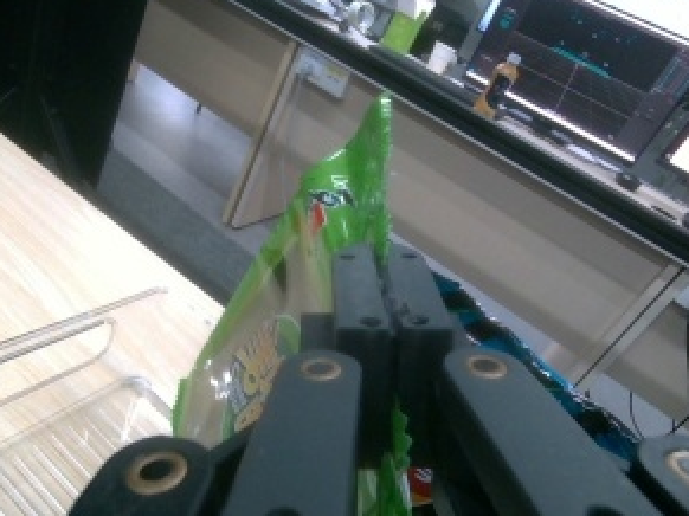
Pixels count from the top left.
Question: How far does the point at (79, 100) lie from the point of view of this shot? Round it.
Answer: Estimated at 52 inches.

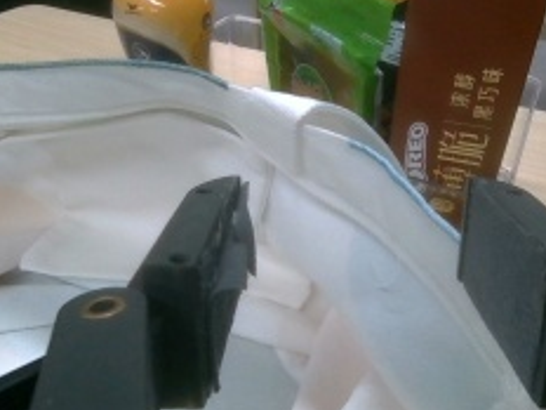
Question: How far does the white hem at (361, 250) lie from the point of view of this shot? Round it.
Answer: Estimated at 7 inches.

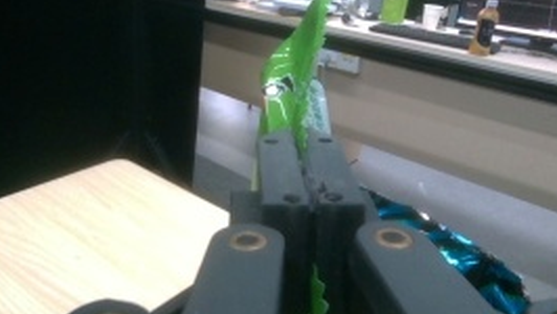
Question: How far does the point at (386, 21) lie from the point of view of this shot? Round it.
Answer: Estimated at 72 inches.

